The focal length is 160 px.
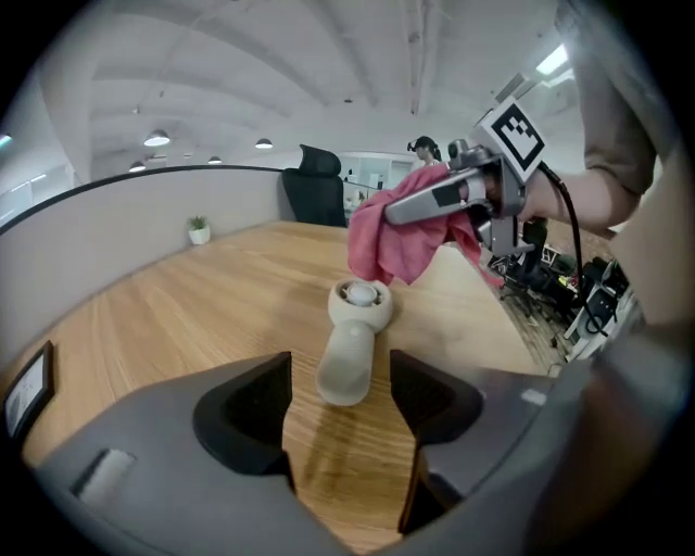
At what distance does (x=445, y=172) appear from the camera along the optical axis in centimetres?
13.5

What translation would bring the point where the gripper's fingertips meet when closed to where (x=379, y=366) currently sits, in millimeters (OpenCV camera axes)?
(27, 35, 35)

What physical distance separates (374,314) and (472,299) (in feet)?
0.734

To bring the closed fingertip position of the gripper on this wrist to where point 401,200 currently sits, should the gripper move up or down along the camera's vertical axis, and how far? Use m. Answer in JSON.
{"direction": "up", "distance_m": 0.127}

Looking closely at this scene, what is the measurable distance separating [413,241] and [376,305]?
8.2 centimetres

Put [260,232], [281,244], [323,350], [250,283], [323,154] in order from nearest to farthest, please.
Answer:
1. [323,350]
2. [250,283]
3. [281,244]
4. [260,232]
5. [323,154]

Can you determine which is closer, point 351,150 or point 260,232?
point 260,232

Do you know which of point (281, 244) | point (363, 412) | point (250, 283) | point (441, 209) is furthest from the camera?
point (281, 244)

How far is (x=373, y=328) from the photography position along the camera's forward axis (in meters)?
0.159

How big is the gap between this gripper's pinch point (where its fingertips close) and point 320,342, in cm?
7.0

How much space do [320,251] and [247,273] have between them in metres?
0.182

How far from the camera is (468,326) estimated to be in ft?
0.633

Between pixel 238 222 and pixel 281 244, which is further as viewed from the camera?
pixel 238 222

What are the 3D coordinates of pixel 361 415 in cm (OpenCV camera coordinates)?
(1.4, 11.0, 10.5)

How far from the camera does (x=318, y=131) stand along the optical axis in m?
4.169

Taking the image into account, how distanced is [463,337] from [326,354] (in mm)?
177

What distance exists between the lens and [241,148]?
182.65 inches

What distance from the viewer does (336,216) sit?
1061 millimetres

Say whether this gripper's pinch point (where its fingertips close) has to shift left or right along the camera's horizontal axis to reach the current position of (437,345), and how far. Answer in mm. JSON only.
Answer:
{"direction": "right", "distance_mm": 101}

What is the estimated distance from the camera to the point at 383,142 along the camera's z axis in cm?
397.4

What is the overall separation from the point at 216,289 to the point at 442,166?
1.169ft

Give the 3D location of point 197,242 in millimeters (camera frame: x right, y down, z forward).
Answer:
(-459, -104, 408)

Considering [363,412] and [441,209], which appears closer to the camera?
[363,412]

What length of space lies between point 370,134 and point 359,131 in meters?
0.334

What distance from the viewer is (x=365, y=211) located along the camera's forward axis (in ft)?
0.553

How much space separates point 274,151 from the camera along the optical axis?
4711mm

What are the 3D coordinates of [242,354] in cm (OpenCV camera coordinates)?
(-10.3, 8.1, 14.3)
